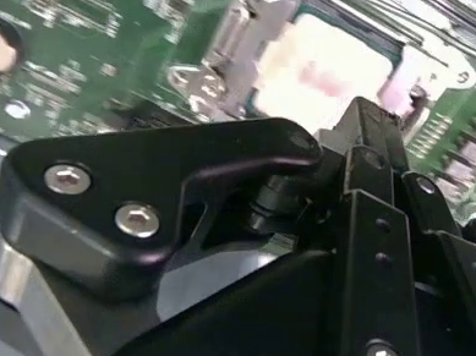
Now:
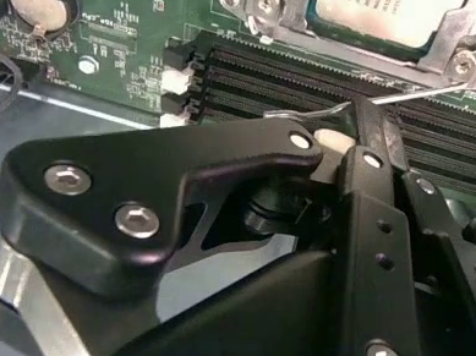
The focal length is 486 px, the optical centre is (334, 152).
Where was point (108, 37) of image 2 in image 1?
[47, 88]
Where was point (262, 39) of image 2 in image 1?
[199, 117]
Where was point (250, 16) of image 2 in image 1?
[192, 95]
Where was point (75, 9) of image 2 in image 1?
[21, 56]
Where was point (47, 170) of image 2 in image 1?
on the gripper
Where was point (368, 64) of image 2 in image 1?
hidden
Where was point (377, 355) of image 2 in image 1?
on the gripper
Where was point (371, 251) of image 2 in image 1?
on the gripper
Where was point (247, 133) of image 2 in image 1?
on the gripper
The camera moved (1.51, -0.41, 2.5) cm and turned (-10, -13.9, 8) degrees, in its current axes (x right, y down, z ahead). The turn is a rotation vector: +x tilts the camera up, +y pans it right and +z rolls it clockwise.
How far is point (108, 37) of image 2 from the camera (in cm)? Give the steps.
Same point in image 1: (47, 88)
Lens distortion: small
With the camera's turn undone = (47, 88) rotated by (10, 13.9, -8) degrees = (171, 41)
Disparity in x = 171 - 108 = 63 px
Pixels from centre = 171 - 334 = -163 px
Depth = (focal length * move right - pixels from centre * move ahead) / disparity = (486 * 1.51 - (-163) * 2.5) / 63 = (733.86 - (-407.5)) / 63 = 1141.36 / 63 = 18.1 cm
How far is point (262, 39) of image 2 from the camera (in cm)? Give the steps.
Same point in image 1: (199, 117)
Lens distortion: small
With the camera's turn undone = (199, 117) rotated by (10, 13.9, -8) degrees = (309, 44)
Disparity in x = 309 - 262 = 47 px
Pixels from centre = 309 - 334 = -25 px
Depth = (focal length * move right - pixels from centre * move ahead) / disparity = (486 * 1.51 - (-25) * 2.5) / 47 = (733.86 - (-62.5)) / 47 = 796.36 / 47 = 16.9 cm
